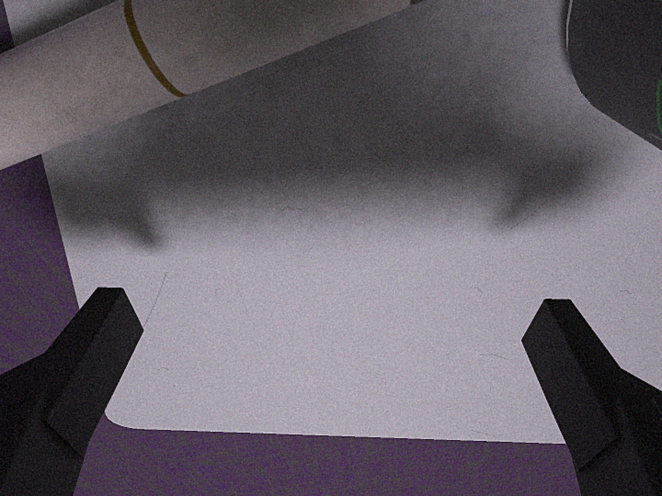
Operator: How far is pixel (312,333) from me, looking through this camera? (Unit: centimetres)
Robot: Close to 15.5 centimeters.
Operator: The marker located at (152,60) or pixel (98,163): which one is farther away from the camera?
Robot: Pixel (98,163) is the farther one.
Operator: Work out how far pixel (156,219) is from the camera's viewpoint. (Unit: centimetres)
Robot: I'd say 11.3 centimeters.
